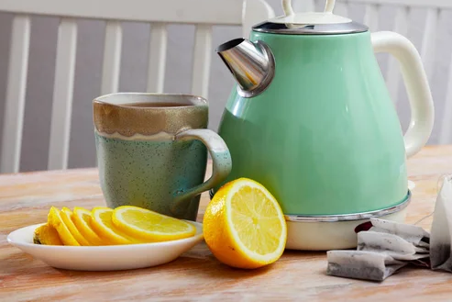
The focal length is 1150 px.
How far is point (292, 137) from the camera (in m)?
0.968
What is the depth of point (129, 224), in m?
0.938
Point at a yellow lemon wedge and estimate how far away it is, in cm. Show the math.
Location: (245, 225)
Endpoints: (227, 183), (261, 265)
Apparent size = √((261 − 227)² + (265 − 183)²) = 89 px
Actual size ≈ 7.2 cm
Distance from the camera = focal length × actual size / apparent size = 1150 × 7.2 / 89 = 93.0 cm
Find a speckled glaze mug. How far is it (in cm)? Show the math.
Location: (157, 151)
Endpoints: (93, 107), (217, 184)
Apparent size = √((217 − 93)² + (184 − 107)²) = 146 px
Actual size ≈ 12.7 cm
Distance from the camera = focal length × actual size / apparent size = 1150 × 12.7 / 146 = 100.0 cm
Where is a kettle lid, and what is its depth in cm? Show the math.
Location: (310, 17)
Endpoints: (254, 26), (368, 27)
Apparent size = √((368 − 254)² + (27 − 26)²) = 114 px
Actual size ≈ 9.9 cm
Distance from the camera = focal length × actual size / apparent size = 1150 × 9.9 / 114 = 99.9 cm
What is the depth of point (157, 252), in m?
0.929
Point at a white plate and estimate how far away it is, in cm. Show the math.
Location: (104, 252)
Endpoints: (9, 241), (202, 240)
Apparent size = √((202 − 9)² + (241 − 240)²) = 193 px
Actual size ≈ 15.5 cm
Distance from the camera = focal length × actual size / apparent size = 1150 × 15.5 / 193 = 92.4 cm
